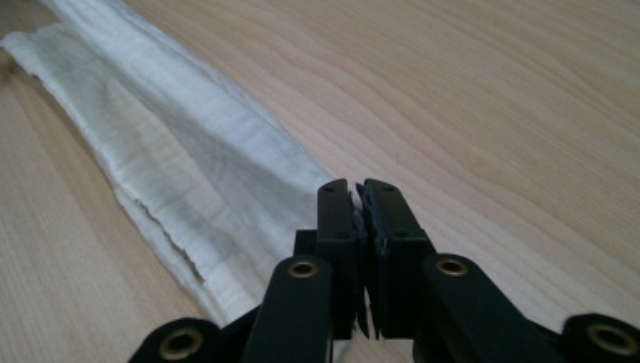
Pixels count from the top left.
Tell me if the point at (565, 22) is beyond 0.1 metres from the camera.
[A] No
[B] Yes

[B] Yes

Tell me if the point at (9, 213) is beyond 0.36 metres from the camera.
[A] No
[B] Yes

[A] No

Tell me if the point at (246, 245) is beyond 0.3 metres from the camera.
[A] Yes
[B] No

[B] No

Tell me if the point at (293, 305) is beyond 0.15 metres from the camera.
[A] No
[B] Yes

[A] No

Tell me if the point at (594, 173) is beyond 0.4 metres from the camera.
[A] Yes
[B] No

[B] No

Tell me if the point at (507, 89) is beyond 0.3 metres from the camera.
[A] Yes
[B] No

[B] No

